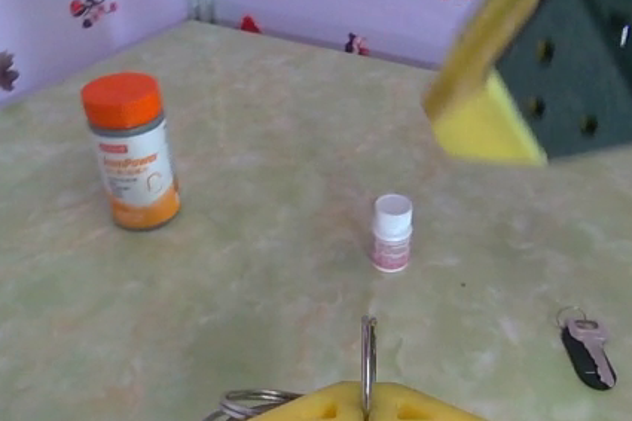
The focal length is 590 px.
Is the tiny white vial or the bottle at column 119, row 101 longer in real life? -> bottle
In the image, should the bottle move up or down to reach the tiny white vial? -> down
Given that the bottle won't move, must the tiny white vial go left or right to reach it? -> left
